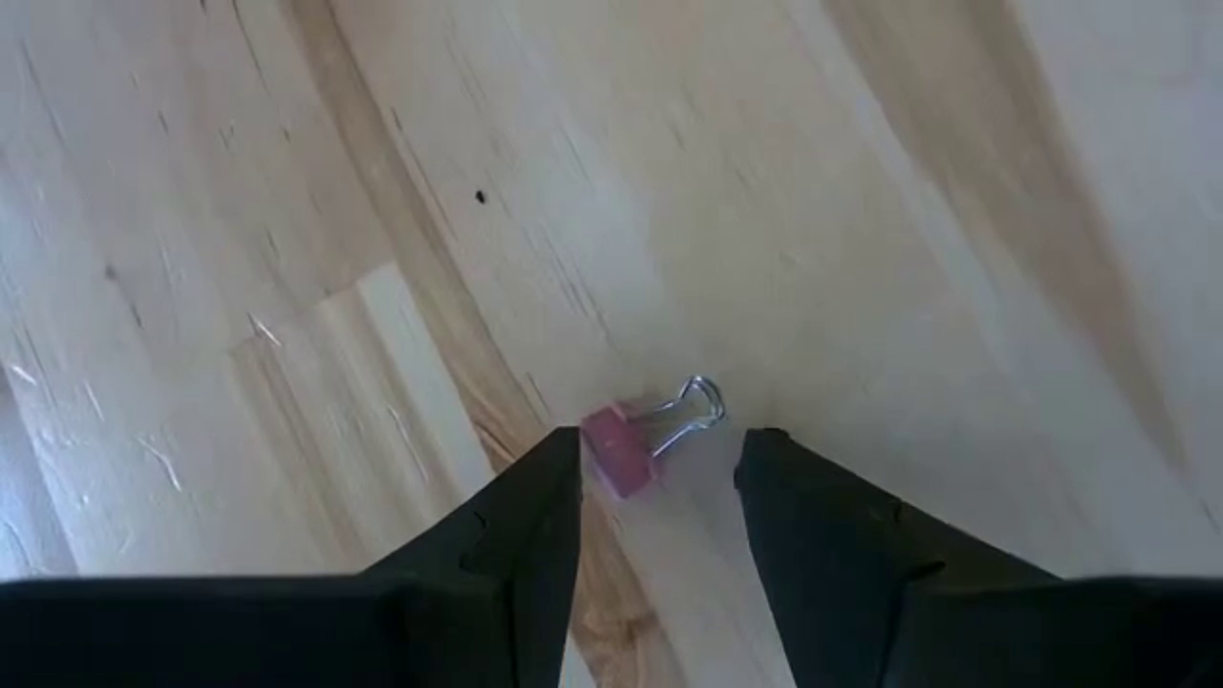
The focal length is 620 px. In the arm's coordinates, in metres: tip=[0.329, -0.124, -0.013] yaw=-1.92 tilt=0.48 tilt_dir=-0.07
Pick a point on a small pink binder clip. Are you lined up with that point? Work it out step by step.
Small pink binder clip: pixel (616, 453)
Going straight down, the gripper lands at: (673, 457)
Gap right in the image ≈ -0.010 m
Gap up in the image ≈ 0.001 m
Image right, in the arm's axes = (cos(yaw), sin(yaw)) = (cos(-1.92), sin(-1.92)) = (-0.342, -0.940)
Image up, in the arm's axes = (-sin(yaw), cos(yaw)) = (0.940, -0.342)
Move = gap right * image right + gap up * image up = -0.010 * (-0.342, -0.940) + 0.001 * (0.940, -0.342) = (0.004, 0.009) m
New position = tip + move = (0.329, -0.124) + (0.004, 0.009) = (0.333, -0.115) m
Distance to move = sqrt(0.004^2 + 0.009^2) = 0.010 m
Lined up (within 0.02 m)? 0.010 < 0.02, so yes
